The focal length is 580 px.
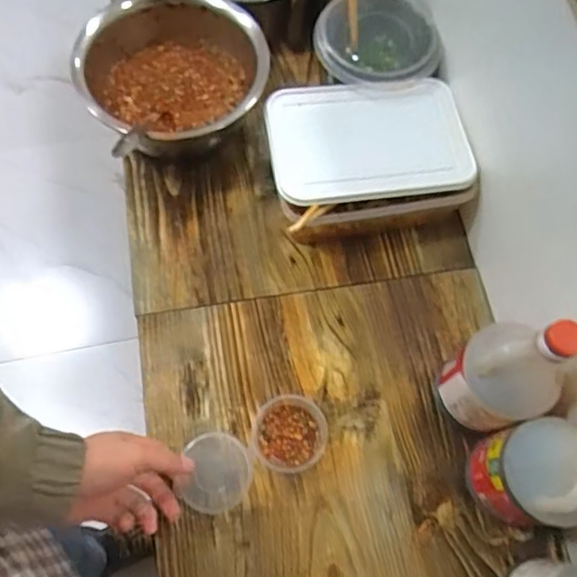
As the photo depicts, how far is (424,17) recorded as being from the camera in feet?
2.195

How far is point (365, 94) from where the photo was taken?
0.680m

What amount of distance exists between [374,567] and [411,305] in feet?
0.907

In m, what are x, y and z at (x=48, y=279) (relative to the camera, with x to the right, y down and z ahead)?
(-0.627, -0.024, 1.516)

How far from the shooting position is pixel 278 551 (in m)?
0.568

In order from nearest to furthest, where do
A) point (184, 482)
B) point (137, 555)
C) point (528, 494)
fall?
point (528, 494) < point (184, 482) < point (137, 555)

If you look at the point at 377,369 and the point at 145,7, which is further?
the point at 145,7

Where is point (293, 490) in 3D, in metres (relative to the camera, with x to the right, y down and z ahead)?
(0.005, 0.205, 0.587)

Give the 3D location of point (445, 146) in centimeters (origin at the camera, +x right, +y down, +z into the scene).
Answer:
(17.5, -15.8, 64.5)

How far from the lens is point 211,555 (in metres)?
0.564

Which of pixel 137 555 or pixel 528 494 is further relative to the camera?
pixel 137 555

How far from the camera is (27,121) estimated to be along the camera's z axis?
1654 millimetres

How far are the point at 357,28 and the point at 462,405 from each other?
0.470 metres

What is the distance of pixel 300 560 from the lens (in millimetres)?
566

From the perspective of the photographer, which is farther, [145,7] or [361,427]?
[145,7]

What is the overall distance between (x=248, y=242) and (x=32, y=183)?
112.7 cm

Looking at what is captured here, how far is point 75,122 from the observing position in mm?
1611

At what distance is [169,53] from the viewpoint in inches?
29.58

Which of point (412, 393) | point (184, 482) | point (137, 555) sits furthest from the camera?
point (137, 555)

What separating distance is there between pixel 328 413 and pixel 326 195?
234 mm

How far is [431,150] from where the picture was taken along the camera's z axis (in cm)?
64.5

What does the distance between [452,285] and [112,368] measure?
986 mm

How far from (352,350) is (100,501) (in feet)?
0.975
